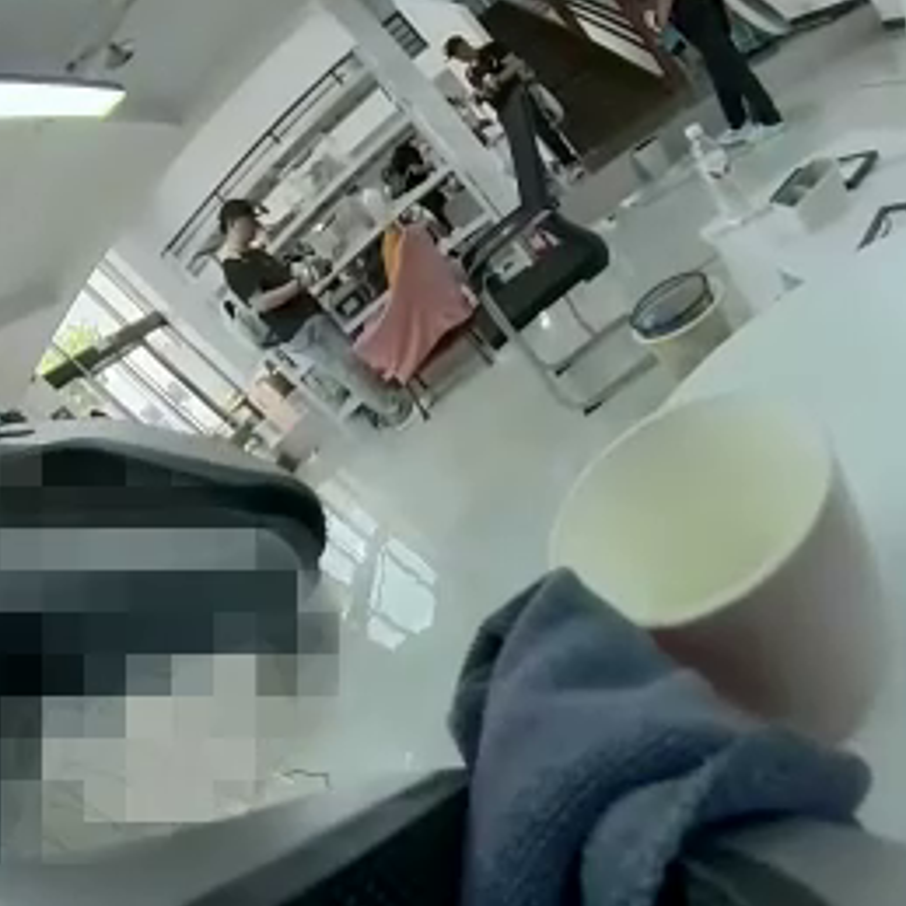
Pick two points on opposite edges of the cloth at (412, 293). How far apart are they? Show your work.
True size: about 69.2 cm
Endpoints: (357, 349), (446, 260)
Size in the image = sqrt((446 - 357)^2 + (349 - 260)^2) = 126 px
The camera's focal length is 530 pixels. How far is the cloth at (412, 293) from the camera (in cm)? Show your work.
Distance from the camera = focal length * true size / size in the image = 530 * 69.2 / 126 = 291.1 cm
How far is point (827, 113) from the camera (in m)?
2.35
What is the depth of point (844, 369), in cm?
25.0
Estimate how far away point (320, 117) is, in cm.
300.1
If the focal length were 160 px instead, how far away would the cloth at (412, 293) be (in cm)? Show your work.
Distance from the camera = focal length * true size / size in the image = 160 * 69.2 / 126 = 87.9 cm
